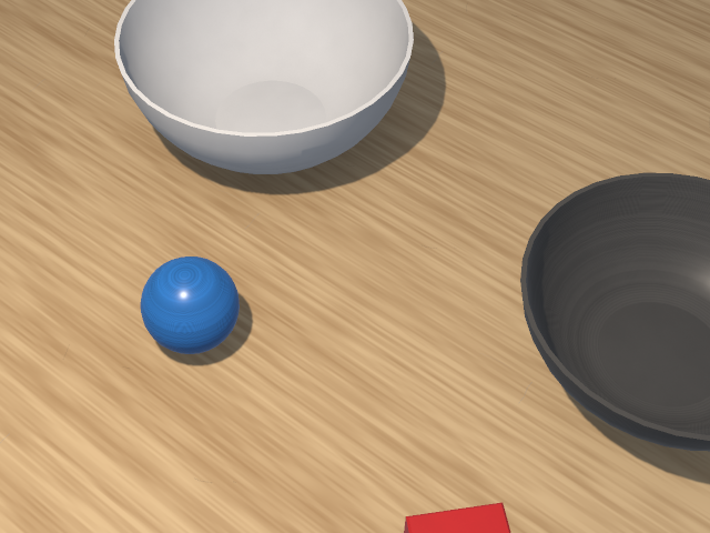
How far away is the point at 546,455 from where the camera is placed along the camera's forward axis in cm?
56.7

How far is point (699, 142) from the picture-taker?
72.3 cm

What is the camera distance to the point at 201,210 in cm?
67.7

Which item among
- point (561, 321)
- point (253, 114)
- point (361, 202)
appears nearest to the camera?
point (561, 321)

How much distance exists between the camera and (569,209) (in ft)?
1.992

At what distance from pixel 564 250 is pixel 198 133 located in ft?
0.761

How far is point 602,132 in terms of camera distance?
0.728 meters

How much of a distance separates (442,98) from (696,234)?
215 millimetres

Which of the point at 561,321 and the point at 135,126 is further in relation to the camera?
the point at 135,126

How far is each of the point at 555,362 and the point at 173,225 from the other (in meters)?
0.273

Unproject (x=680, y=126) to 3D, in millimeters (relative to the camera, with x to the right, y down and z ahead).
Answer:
(234, -101, 733)

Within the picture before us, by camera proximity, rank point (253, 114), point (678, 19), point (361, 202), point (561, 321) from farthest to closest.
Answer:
point (678, 19), point (253, 114), point (361, 202), point (561, 321)

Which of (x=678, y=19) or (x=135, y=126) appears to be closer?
(x=135, y=126)

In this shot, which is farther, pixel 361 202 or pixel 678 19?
pixel 678 19

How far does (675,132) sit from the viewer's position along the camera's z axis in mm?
729

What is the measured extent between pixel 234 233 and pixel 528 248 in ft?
0.645

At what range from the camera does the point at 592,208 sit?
0.619 meters

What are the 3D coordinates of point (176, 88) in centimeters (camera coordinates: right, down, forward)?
(-12.6, -12.6, 72.3)

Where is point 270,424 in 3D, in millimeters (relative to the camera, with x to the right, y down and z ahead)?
(-48, 89, 577)

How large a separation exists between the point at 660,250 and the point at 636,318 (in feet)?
0.156

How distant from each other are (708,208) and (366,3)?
0.903ft

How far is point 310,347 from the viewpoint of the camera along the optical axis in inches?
24.02

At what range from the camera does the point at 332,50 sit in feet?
2.454
